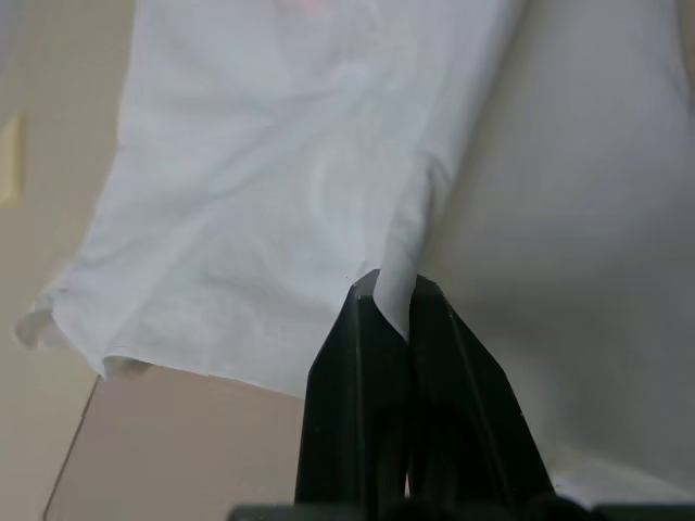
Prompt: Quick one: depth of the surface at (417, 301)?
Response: 7.2 cm

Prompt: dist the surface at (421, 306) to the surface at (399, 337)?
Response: 0.7 cm

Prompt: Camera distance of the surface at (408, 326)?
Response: 7.0 cm

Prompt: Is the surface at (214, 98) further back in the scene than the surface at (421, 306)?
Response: Yep

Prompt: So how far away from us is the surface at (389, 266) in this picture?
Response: 7.6 cm

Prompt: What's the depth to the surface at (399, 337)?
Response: 6.9 cm

